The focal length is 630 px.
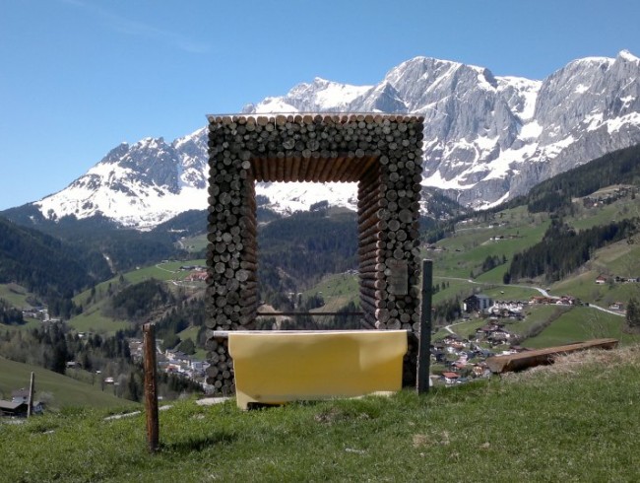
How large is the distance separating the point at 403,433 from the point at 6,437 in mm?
7835

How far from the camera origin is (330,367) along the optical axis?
41.7 ft

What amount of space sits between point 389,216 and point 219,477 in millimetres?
9103

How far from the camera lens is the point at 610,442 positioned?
8.37 metres

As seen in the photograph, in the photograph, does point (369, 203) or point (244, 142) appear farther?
point (369, 203)

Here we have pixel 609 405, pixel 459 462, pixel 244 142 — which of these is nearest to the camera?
pixel 459 462

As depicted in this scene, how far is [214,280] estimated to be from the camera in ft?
52.5

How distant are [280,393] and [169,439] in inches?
104

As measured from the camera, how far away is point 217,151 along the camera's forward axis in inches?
629

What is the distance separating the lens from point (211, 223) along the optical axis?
1609 centimetres

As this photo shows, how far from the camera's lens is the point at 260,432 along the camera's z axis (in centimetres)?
1071

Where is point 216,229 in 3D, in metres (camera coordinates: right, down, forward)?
(-2.65, -0.31, 16.05)

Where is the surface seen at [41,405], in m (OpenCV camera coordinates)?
(-24.42, 14.40, 55.22)

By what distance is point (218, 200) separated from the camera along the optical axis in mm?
16031

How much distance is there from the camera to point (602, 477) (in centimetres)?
720

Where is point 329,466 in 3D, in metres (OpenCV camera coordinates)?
(0.13, 3.08, 8.61)

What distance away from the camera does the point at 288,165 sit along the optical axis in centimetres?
1744

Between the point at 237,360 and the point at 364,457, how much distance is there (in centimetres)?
447

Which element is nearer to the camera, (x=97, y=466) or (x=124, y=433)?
(x=97, y=466)

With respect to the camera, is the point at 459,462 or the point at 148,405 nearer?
the point at 459,462

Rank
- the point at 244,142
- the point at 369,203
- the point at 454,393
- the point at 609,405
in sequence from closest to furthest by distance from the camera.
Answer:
the point at 609,405 < the point at 454,393 < the point at 244,142 < the point at 369,203

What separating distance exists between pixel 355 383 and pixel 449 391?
6.14ft

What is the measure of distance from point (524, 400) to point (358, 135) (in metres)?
7.98
